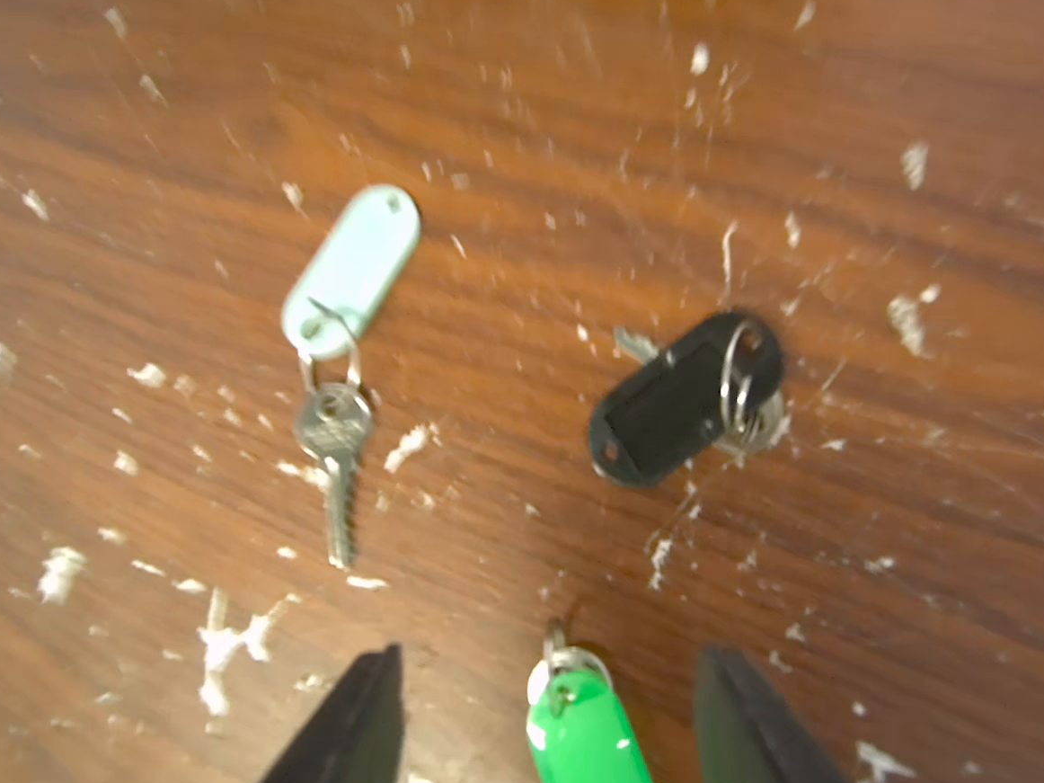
**Question:** Let me know the length of the black-tagged key.
**Answer:** Somewhere around 5.0 cm.

